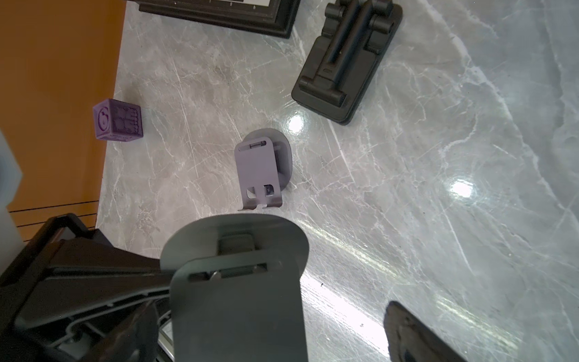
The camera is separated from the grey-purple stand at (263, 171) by 28.6cm.
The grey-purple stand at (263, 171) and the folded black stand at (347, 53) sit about 14.8cm from each other.
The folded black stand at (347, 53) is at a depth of 23.0cm.
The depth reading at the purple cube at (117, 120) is 37.0cm.
